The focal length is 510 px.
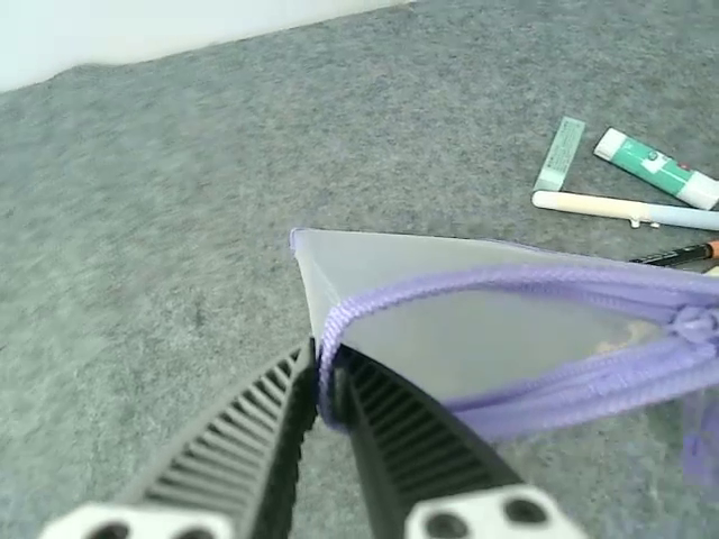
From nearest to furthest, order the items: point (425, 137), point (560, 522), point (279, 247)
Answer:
point (560, 522), point (279, 247), point (425, 137)

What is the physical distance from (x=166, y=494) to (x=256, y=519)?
0.01 metres

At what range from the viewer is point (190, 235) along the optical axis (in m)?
0.35

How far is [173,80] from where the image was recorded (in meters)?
0.42

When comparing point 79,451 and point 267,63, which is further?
point 267,63

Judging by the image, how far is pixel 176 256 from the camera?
341mm

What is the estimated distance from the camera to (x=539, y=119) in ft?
1.26

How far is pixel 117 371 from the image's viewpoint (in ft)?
1.00

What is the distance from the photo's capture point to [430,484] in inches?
3.29

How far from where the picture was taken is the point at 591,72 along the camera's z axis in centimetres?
40.6

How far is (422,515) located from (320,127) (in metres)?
0.35

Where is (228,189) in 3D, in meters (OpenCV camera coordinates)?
(-0.093, -0.058, 0.365)

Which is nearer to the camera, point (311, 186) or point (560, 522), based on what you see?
point (560, 522)

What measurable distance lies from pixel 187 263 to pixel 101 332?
0.07 metres

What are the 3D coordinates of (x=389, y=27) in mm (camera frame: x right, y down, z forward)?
(28, -209, 438)

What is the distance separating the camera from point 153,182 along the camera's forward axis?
1.215 feet

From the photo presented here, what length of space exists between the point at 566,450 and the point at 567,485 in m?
0.02

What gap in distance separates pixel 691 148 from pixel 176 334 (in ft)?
1.25

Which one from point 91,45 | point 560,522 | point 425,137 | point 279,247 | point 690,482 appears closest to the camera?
point 560,522

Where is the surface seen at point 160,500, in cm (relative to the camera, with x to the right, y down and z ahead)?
(-3.1, 3.6, 8.0)

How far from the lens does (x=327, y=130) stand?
0.39 m

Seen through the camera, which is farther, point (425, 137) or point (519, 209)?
point (425, 137)

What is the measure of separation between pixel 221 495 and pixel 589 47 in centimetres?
45.5
